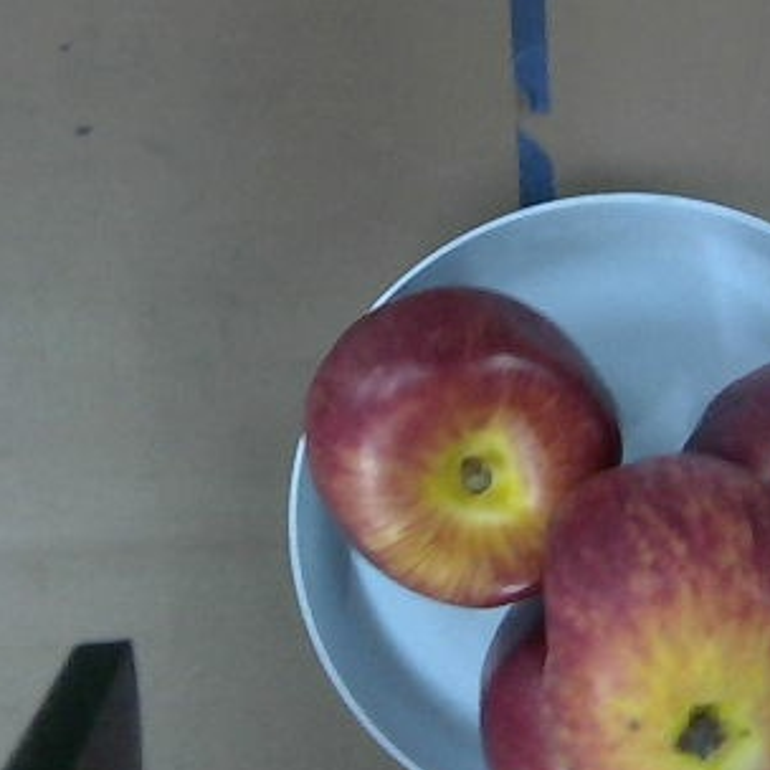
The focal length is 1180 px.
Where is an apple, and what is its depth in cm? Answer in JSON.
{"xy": [457, 411], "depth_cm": 26.6}
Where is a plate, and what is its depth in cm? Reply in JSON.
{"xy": [682, 292], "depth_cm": 33.1}
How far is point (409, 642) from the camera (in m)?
0.337
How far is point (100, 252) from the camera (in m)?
0.339
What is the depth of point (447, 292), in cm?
28.8
